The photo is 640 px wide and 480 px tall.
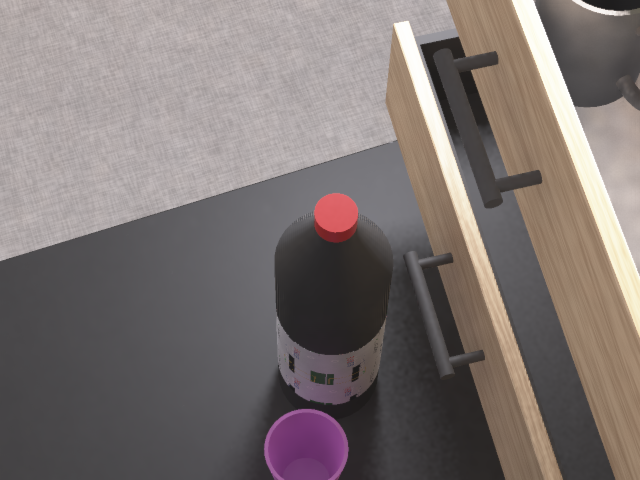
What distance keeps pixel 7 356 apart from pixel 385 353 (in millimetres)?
335

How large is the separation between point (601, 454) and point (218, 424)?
0.343 metres

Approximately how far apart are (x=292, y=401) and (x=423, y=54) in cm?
32.4

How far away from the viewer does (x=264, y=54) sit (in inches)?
95.08

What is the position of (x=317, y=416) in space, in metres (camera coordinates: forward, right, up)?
(1.144, -0.002, -0.142)

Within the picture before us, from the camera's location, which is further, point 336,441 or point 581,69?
point 336,441

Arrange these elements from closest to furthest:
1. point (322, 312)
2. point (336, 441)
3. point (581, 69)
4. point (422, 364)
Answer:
point (581, 69), point (322, 312), point (336, 441), point (422, 364)

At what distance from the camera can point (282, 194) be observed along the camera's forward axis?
1332mm

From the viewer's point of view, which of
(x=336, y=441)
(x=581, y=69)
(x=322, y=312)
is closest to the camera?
(x=581, y=69)

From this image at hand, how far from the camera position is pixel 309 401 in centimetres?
120.3

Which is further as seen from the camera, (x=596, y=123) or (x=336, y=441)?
(x=336, y=441)

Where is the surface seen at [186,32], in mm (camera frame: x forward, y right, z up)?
(2433, -229, 355)

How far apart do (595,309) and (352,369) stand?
1.357 feet

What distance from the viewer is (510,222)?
114.8 centimetres

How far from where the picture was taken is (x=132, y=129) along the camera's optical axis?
7.702 ft

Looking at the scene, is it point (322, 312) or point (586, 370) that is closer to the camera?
point (586, 370)

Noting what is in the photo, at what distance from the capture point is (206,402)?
1.242 metres

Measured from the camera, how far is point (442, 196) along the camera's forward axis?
3.463 ft

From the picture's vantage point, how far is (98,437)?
1227 mm

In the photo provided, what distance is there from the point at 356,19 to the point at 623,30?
166.9cm

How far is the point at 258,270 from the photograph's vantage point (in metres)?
1.298

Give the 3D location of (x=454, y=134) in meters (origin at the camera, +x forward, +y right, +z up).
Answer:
(1.183, 0.112, 0.088)

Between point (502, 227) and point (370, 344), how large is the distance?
0.480 ft
